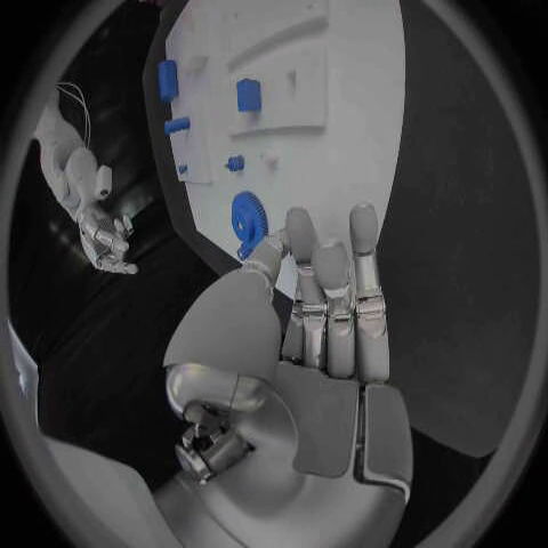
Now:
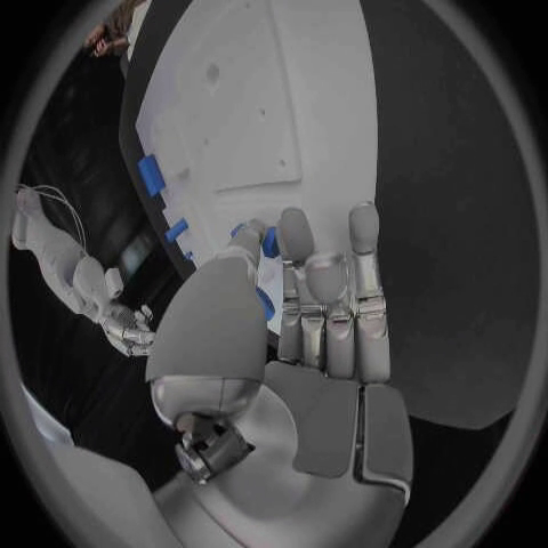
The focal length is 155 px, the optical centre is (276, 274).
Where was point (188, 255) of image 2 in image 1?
[182, 169]
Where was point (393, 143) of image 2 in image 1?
moved
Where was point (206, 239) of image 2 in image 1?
[206, 139]
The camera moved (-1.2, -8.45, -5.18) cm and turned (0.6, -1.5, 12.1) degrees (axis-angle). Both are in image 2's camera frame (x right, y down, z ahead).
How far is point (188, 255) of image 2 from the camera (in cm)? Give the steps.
Match in image 1: (182, 169)
Lens distortion: too large to triangulate
Estimated depth ≈ 28.9 cm
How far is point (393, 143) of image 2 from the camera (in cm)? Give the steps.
Match in image 1: it moved, so can't triangulate
Estimated depth ≈ 6.0 cm
